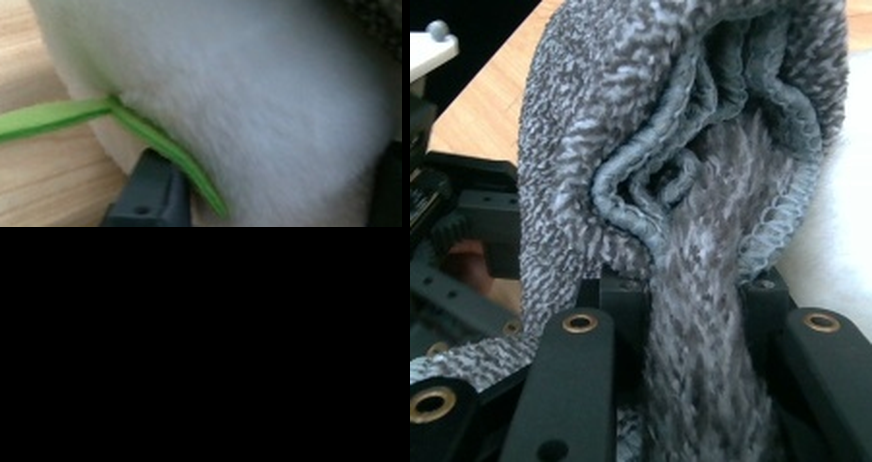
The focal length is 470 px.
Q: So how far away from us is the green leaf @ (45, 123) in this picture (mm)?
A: 92 mm.
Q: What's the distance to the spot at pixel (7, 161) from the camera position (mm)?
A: 137 mm.
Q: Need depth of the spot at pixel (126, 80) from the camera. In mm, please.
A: 89 mm.
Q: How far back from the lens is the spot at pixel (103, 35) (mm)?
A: 94 mm.
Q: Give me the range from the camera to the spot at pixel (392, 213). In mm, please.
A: 80 mm.
